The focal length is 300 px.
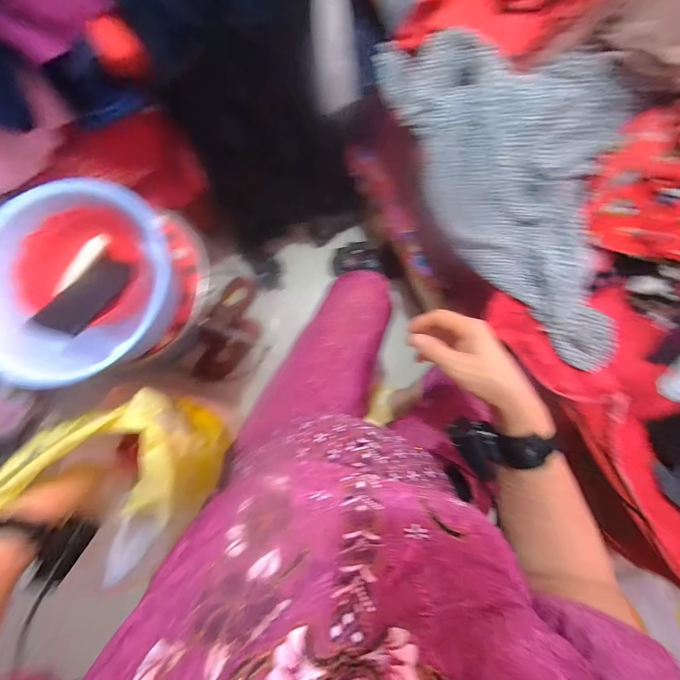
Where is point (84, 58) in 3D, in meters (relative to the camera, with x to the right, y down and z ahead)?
(-0.354, -0.390, 0.417)

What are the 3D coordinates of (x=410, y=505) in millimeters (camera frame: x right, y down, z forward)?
(60, 141, 256)

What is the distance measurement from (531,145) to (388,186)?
0.388 m

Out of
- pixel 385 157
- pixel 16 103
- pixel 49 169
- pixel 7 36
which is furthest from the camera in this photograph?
pixel 385 157

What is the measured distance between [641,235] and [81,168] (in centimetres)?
91.7

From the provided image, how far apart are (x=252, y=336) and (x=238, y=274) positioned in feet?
0.638

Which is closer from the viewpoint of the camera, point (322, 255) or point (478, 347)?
point (478, 347)

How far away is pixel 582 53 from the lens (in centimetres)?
42.0

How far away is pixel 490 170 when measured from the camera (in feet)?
1.512

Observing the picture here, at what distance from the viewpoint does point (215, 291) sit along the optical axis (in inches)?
35.30

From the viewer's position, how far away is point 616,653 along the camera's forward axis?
0.639 feet

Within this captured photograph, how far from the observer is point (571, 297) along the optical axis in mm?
448

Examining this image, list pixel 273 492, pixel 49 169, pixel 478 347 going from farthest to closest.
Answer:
pixel 49 169
pixel 478 347
pixel 273 492

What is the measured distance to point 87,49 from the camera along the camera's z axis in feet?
1.346

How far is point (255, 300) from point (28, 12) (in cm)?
64.5

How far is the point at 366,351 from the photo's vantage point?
0.479 m

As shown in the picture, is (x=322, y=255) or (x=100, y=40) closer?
(x=100, y=40)

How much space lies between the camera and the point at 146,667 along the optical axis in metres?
0.162

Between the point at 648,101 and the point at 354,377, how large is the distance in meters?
0.569

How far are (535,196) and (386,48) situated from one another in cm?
35.4

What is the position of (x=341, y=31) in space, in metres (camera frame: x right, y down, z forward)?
(0.002, -0.530, 0.516)

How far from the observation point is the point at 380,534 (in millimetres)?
227

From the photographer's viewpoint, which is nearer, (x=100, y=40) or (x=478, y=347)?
(x=478, y=347)
